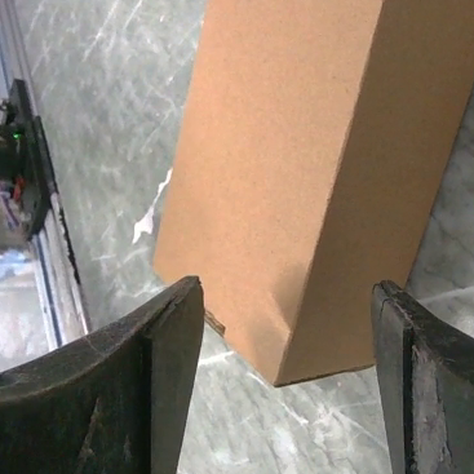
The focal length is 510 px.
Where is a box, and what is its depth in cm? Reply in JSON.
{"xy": [346, 29], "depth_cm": 13.9}
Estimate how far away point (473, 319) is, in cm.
16.5
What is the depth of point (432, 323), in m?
0.11
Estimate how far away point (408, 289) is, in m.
0.18
